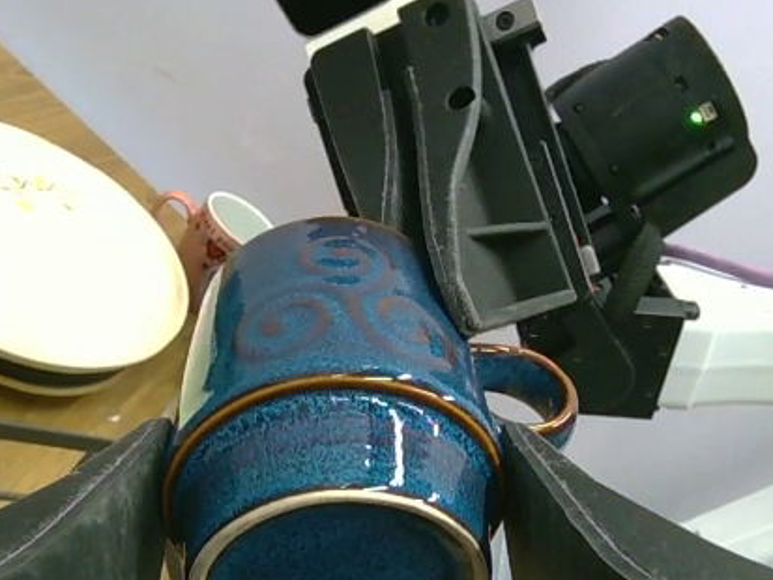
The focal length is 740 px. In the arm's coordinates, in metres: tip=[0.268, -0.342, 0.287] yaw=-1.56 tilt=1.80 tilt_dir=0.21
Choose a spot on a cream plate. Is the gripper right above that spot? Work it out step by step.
Cream plate: pixel (6, 238)
Where the gripper would land: (340, 441)
Offset right in the image ≈ -0.112 m
Offset up in the image ≈ 0.297 m
Image right, in the arm's axes = (cos(yaw), sin(yaw)) = (cos(-1.56), sin(-1.56)) = (0.011, -1.000)
Image up, in the arm's axes = (-sin(yaw), cos(yaw)) = (1.000, 0.011)
Move = offset right × image right + offset up × image up = -0.112 × (0.011, -1.000) + 0.297 × (1.000, 0.011) = (0.296, 0.115) m
New position = tip + move = (0.268, -0.342) + (0.296, 0.115) = (0.564, -0.227) m
Distance to move = √(0.296² + 0.115²) = 0.318 m
Lined up (within 0.02 m)? 0.318 ≥ 0.02, so no
